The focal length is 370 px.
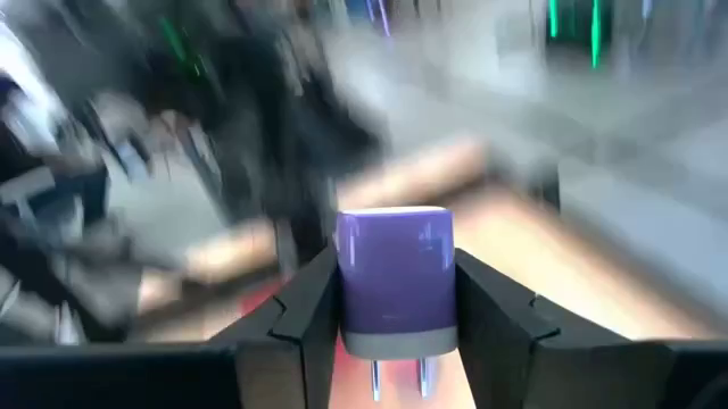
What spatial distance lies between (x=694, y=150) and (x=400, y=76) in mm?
2725

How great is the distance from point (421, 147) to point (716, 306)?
234.3 cm

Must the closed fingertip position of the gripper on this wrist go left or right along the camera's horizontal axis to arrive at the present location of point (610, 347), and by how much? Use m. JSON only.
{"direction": "right", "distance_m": 0.019}

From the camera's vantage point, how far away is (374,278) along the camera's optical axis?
87mm

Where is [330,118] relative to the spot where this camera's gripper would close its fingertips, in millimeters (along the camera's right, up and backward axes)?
(-39, 94, -224)

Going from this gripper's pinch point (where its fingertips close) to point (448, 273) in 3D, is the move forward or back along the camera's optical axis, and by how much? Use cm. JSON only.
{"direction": "back", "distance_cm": 2.1}

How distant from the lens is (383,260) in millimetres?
87

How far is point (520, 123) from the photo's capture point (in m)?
2.578

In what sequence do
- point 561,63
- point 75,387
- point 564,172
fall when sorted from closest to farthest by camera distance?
point 75,387 < point 564,172 < point 561,63

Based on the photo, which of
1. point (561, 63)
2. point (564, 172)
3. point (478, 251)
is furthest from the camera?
point (561, 63)

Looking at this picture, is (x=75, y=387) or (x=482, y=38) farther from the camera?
(x=482, y=38)

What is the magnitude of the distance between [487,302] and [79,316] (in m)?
0.711

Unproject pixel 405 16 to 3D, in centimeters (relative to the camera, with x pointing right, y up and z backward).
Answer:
(57.3, 246.3, -486.7)

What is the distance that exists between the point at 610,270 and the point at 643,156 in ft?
6.292

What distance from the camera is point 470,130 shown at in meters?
2.692

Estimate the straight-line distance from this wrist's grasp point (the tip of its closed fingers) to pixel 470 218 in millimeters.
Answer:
556

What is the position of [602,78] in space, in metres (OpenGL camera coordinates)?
(1.816, 0.934, -2.769)

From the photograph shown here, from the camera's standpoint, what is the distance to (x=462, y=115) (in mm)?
2917

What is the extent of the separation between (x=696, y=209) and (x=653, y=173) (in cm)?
30.9

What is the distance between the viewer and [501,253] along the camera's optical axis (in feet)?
1.820

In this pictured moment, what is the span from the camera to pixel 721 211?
5.045 ft

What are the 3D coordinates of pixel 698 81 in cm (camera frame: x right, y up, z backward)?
(219.5, 78.9, -238.7)

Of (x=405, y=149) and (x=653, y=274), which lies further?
(x=405, y=149)

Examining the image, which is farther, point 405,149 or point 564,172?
point 405,149

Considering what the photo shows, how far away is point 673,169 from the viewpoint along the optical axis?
1.809 metres

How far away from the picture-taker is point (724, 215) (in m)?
1.518

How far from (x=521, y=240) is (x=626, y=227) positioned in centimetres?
137.4
